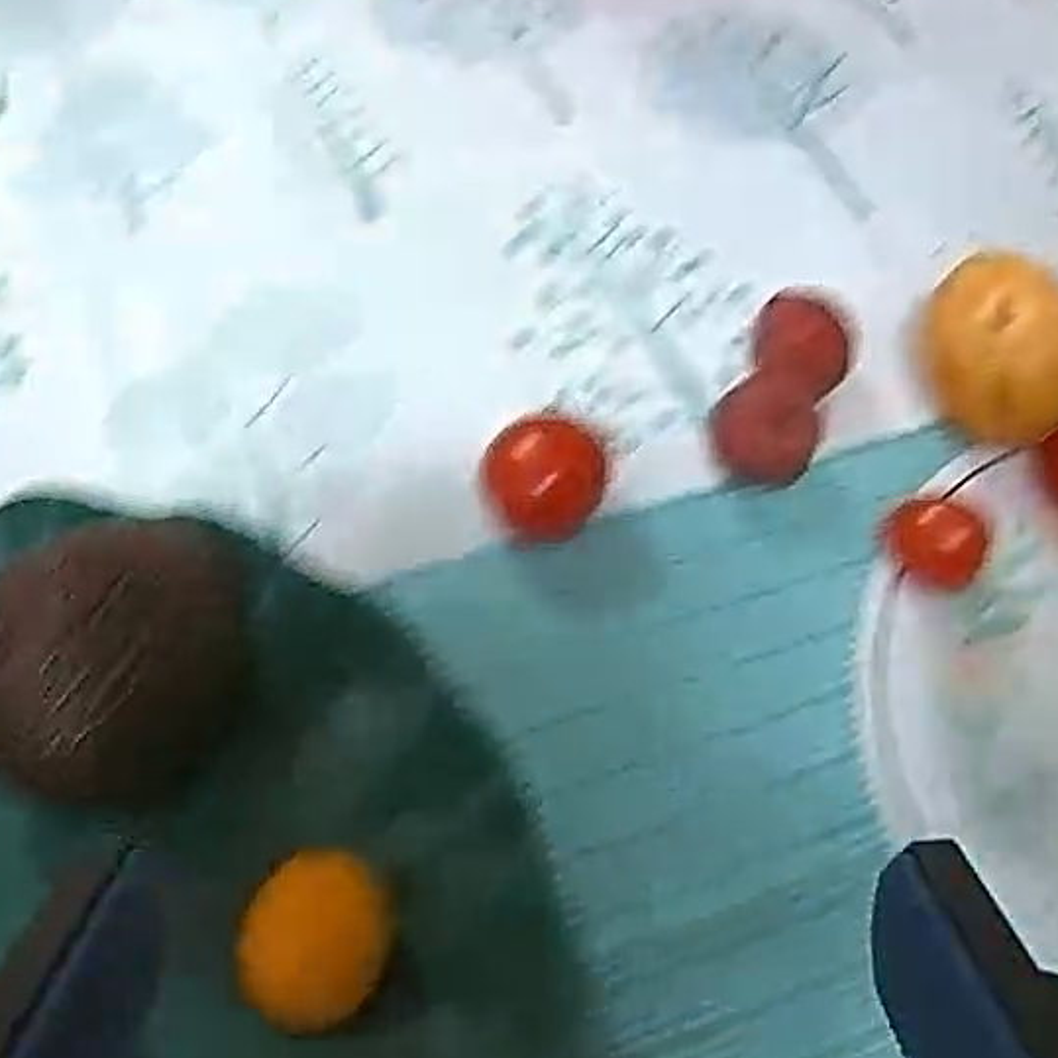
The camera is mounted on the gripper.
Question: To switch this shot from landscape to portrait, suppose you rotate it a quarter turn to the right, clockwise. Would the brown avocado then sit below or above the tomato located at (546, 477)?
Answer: above

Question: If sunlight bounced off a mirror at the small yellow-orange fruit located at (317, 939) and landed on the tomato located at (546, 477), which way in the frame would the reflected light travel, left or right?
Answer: right

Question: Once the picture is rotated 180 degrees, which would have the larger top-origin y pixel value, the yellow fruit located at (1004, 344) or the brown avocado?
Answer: the yellow fruit

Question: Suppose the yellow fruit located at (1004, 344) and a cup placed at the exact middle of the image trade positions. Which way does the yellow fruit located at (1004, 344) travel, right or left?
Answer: left

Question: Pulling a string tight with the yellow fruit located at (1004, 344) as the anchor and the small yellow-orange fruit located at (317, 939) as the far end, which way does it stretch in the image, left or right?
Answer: left

